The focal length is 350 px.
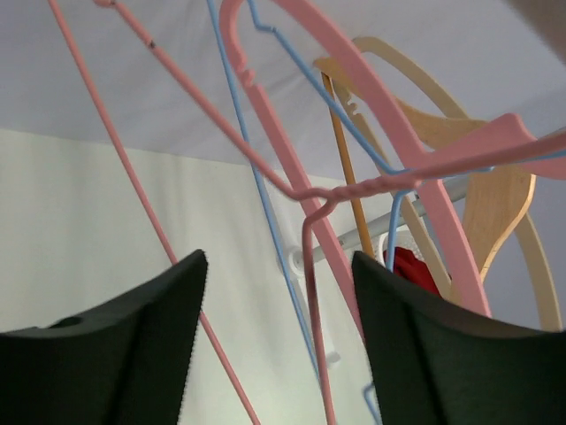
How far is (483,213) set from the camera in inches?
10.54

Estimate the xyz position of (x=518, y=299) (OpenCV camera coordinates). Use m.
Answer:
(0.621, 0.222, 0.904)

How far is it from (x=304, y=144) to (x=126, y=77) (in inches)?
12.63

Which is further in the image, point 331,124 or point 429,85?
point 331,124

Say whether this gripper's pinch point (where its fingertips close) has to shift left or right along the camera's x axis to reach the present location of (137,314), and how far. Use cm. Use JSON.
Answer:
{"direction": "left", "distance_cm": 3.2}

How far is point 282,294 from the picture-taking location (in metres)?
0.60

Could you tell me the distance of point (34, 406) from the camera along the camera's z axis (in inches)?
2.01

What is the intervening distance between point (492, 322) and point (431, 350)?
0.058ft

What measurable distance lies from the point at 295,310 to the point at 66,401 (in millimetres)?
552

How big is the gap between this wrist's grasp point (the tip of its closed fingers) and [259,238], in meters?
0.46

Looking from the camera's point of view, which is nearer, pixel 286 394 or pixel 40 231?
pixel 40 231

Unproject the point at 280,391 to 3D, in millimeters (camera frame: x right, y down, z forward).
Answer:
(-6, 270, 526)

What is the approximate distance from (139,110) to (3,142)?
6.47 inches

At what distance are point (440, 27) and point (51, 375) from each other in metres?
0.50

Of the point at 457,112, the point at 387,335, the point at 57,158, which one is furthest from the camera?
the point at 57,158

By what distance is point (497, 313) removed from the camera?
942 millimetres

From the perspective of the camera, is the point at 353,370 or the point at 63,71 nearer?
the point at 63,71

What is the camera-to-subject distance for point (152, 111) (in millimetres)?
453

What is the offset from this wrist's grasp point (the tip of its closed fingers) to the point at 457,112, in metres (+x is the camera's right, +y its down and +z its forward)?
(0.178, -0.125, 0.199)

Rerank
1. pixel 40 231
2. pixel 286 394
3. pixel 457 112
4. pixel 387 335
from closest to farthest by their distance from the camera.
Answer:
pixel 387 335, pixel 457 112, pixel 40 231, pixel 286 394

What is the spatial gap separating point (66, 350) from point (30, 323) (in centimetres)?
40.9

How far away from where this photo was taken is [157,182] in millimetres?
527

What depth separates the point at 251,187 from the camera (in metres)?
0.64

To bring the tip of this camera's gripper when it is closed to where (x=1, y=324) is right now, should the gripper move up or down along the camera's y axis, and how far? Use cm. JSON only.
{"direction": "down", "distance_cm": 9.4}

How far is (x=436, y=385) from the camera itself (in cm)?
6.8

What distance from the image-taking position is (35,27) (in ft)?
1.02

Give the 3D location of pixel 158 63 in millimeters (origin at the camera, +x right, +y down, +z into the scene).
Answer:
(-139, -169, 379)
